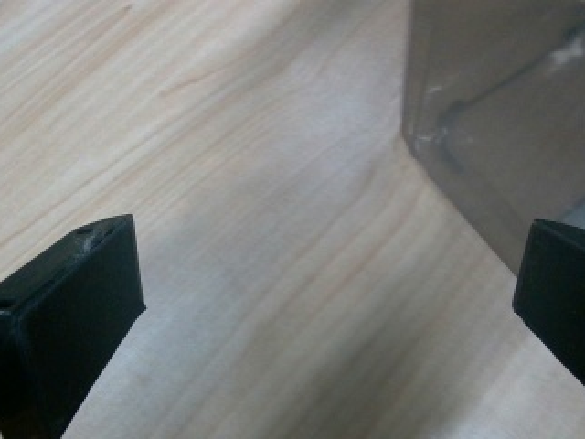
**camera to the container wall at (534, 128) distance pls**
Seen from the camera, the container wall at (534, 128) lies at a depth of 0.156 metres.

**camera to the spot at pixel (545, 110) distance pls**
Seen from the camera, the spot at pixel (545, 110) lies at a depth of 0.158 metres.

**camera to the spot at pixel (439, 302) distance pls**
Seen from the camera, the spot at pixel (439, 302) lies at a depth of 0.136 metres.

